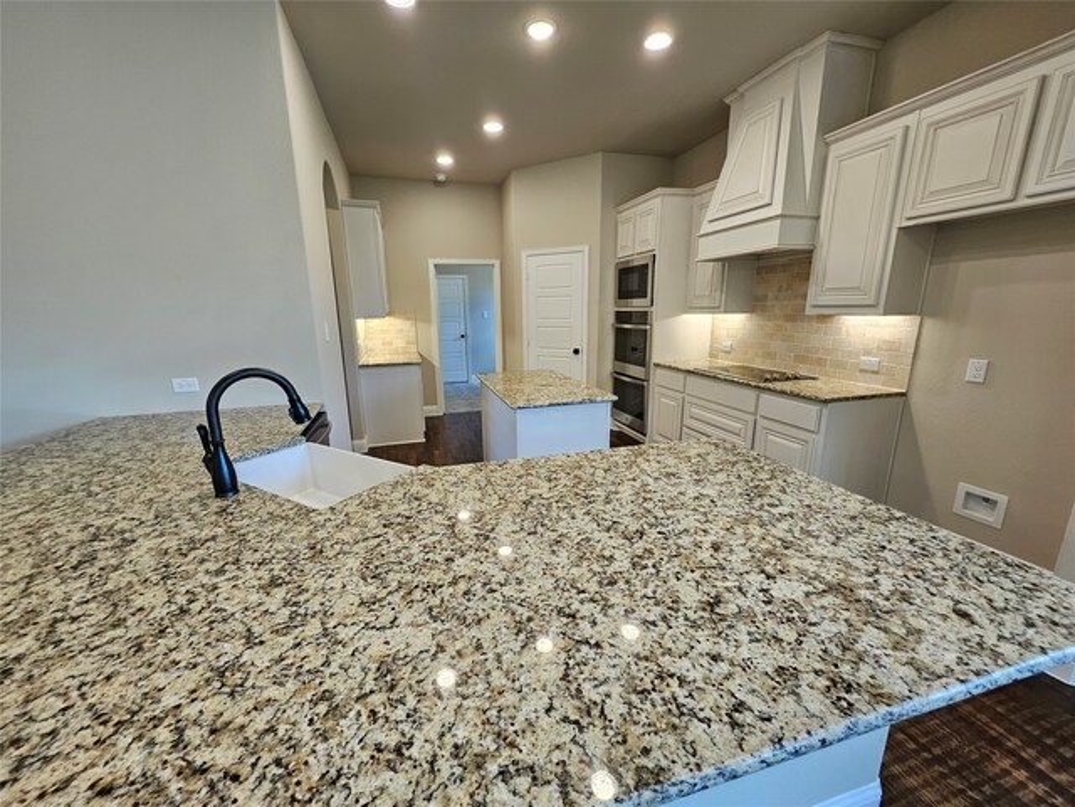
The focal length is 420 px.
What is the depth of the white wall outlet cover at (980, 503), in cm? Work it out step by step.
Edge pixels: (955, 496), (1005, 512)
Physical size ≈ 26.3 cm
Size in the image = √((1005 − 955)² + (512 − 496)²) = 52 px
Depth = focal length × physical size / size in the image = 420 × 26.3 / 52 = 212.4 cm
